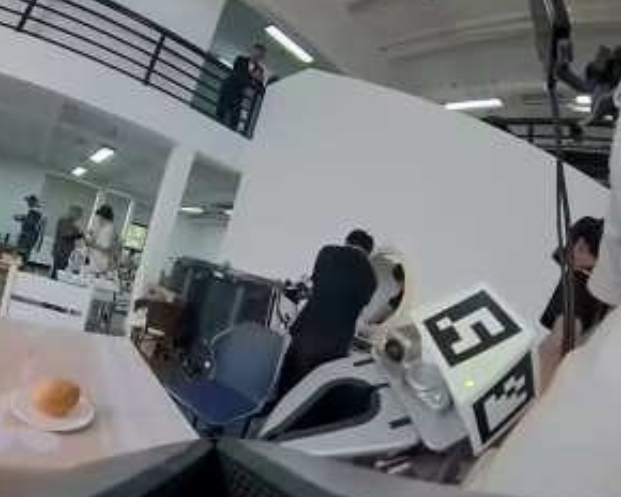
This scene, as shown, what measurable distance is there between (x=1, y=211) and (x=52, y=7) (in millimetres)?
4336

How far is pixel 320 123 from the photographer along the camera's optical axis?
3516 millimetres

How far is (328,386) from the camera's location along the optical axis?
9.29 inches

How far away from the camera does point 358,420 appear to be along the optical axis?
203mm

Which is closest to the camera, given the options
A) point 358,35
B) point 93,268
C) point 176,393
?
point 176,393

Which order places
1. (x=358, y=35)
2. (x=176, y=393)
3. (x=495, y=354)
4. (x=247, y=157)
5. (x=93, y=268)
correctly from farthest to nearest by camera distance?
(x=358, y=35), (x=247, y=157), (x=93, y=268), (x=176, y=393), (x=495, y=354)

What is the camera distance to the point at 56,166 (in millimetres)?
4780

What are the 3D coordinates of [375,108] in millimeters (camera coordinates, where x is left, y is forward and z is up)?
(-657, 3099, 1331)

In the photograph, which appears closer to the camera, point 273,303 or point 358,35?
point 273,303

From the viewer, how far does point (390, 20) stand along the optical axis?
550.8 cm

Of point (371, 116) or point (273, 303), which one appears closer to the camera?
point (273, 303)

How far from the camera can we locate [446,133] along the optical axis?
259.9 cm

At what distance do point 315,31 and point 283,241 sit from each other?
3916 mm

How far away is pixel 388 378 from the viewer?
231 millimetres

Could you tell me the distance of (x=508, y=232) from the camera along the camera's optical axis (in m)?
2.152

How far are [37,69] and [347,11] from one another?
17.336 ft

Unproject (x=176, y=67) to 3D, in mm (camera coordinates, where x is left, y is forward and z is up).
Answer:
(1473, 3420, 2227)

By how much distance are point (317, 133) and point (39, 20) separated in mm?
3160

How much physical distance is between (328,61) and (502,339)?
20.036 feet

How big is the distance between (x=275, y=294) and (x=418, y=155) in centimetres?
165.1

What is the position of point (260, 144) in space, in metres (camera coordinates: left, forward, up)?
(0.606, 4.097, 1.350)

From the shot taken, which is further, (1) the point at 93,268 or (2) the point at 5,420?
(1) the point at 93,268

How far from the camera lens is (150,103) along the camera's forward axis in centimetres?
318.3
